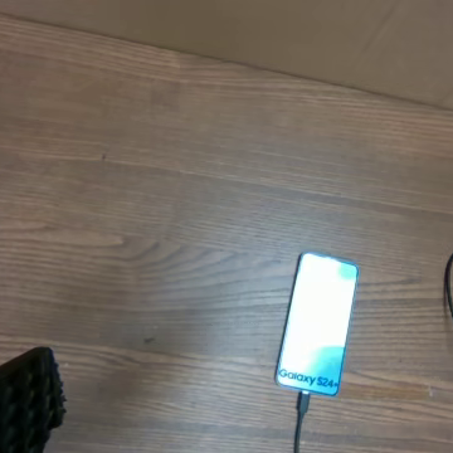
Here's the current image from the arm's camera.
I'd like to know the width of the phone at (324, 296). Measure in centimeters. 7.4 cm
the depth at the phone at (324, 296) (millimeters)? 493 mm
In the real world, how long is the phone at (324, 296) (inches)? 6.2 in
